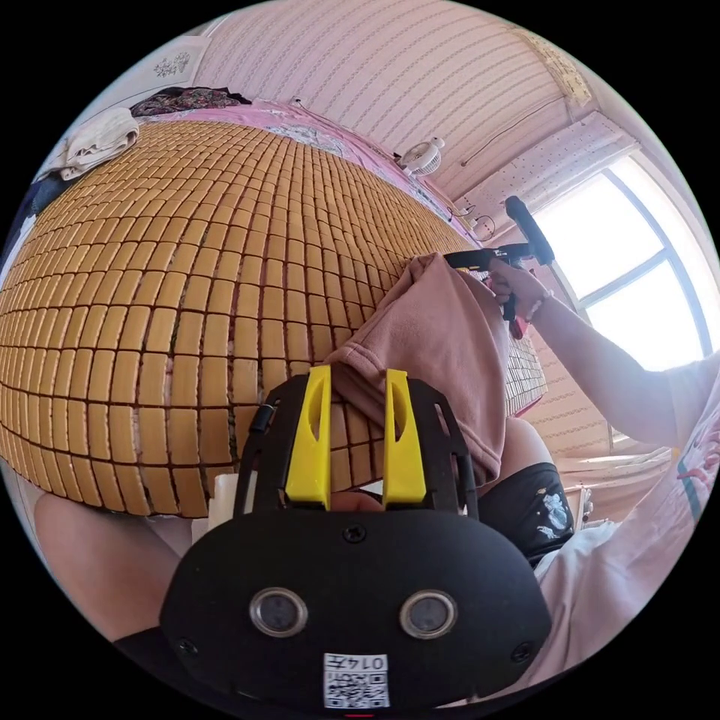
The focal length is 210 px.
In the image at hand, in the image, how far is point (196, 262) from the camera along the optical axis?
154 millimetres

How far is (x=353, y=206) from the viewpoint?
1.237ft

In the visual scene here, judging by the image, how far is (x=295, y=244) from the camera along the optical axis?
235 mm

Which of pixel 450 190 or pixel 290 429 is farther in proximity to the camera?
pixel 450 190

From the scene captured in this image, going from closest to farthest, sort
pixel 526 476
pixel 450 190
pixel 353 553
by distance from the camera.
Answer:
pixel 353 553
pixel 526 476
pixel 450 190

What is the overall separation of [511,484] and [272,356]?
0.42 meters

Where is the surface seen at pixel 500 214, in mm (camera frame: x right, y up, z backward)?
(1129, 1249, -1231)

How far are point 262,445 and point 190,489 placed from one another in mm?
104

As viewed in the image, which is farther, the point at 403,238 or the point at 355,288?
the point at 403,238

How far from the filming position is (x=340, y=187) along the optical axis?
38.7 centimetres

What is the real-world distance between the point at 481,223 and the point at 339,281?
5.946ft

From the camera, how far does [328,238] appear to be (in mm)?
275

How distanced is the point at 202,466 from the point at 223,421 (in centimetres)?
3.7

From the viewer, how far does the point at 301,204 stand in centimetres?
27.9

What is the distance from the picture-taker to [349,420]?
0.645ft

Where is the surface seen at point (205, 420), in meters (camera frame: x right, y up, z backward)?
(-0.115, -0.038, -0.126)

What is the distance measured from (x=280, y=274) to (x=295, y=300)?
0.123 feet

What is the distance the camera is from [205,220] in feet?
0.55

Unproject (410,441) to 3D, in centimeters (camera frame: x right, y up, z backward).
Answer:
(1.9, -2.8, -7.8)

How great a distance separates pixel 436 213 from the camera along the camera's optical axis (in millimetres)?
797

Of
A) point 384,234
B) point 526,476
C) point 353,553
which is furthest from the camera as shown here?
point 384,234

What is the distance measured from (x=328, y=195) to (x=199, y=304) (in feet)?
1.16

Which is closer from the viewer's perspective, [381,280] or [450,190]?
[381,280]
